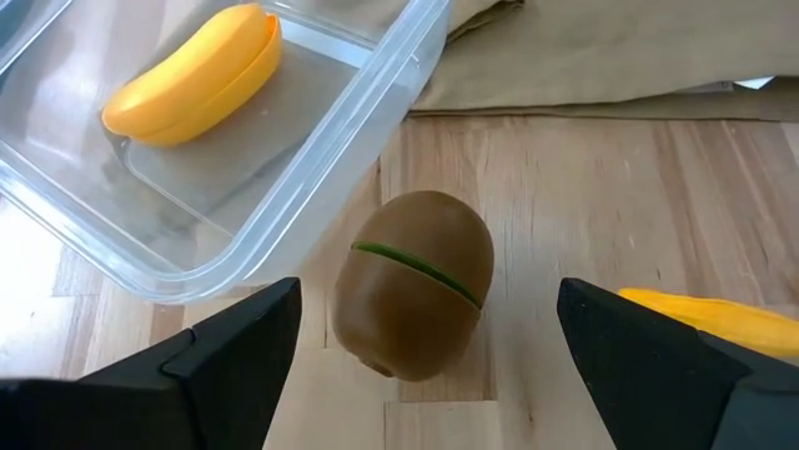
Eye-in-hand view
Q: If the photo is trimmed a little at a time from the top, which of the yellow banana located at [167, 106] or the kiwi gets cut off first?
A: the yellow banana
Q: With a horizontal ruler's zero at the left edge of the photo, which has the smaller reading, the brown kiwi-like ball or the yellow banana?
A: the yellow banana
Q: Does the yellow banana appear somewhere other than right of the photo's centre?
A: yes
